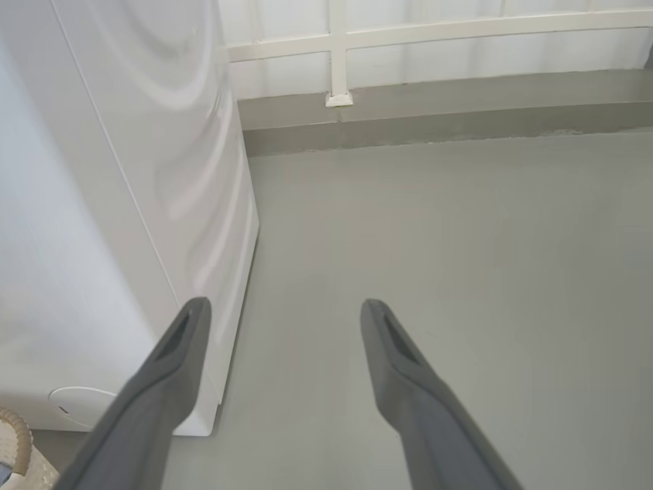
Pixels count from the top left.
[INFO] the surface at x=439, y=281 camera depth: 64cm
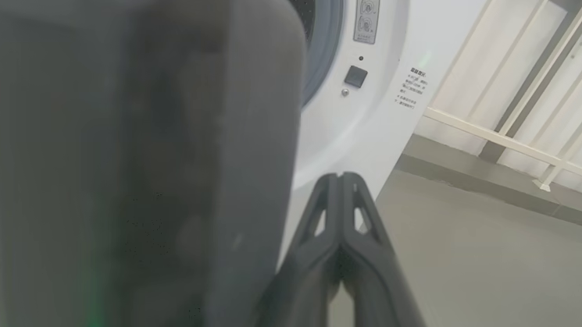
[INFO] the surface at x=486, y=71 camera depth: 143cm
